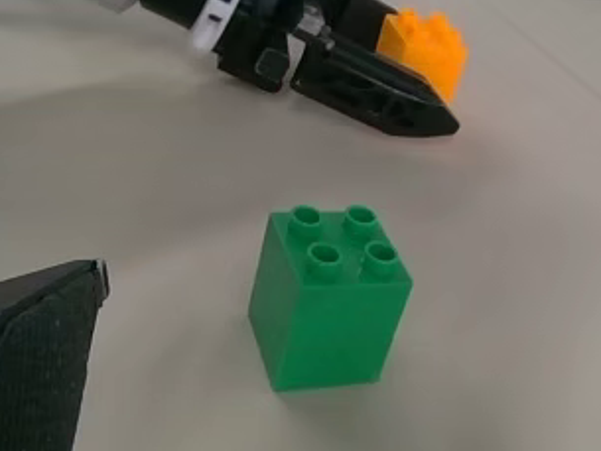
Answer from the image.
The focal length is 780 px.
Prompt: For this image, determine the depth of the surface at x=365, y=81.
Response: Its depth is about 0.318 m.

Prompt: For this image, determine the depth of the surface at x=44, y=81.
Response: Its depth is about 0.320 m.

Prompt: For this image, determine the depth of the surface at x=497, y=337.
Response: Its depth is about 0.248 m.

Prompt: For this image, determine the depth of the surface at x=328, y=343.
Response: Its depth is about 0.210 m.

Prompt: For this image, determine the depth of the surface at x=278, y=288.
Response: Its depth is about 0.210 m.

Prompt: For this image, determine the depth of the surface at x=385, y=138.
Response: Its depth is about 0.340 m.

